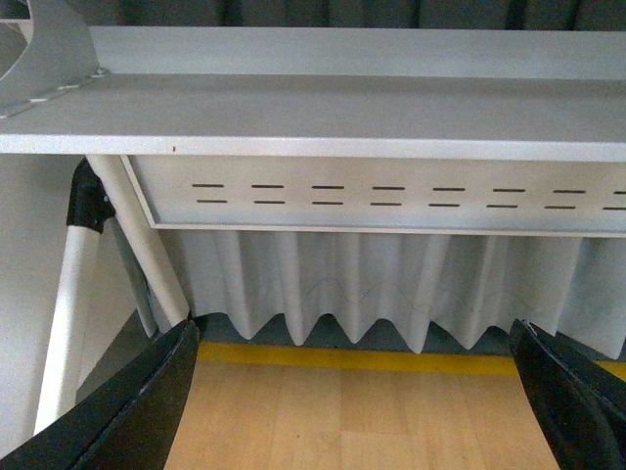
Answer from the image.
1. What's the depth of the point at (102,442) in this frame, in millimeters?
The depth is 63 mm.
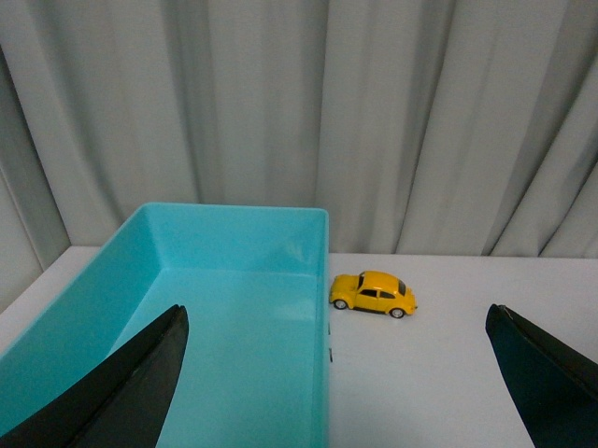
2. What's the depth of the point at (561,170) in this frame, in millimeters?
The depth is 472 mm.
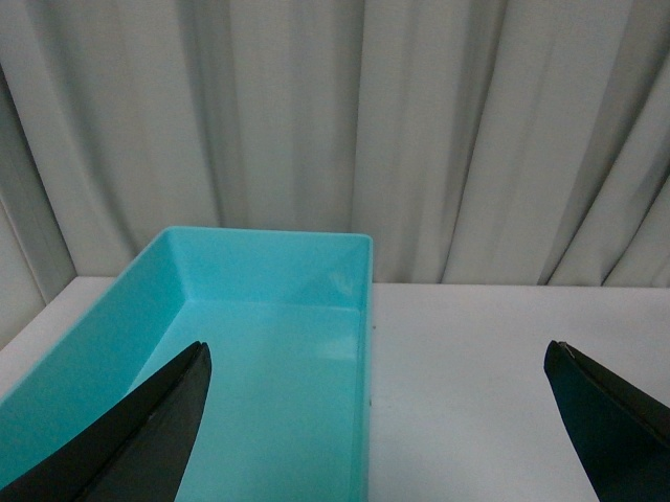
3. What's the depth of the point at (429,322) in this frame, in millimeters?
The depth is 504 mm.
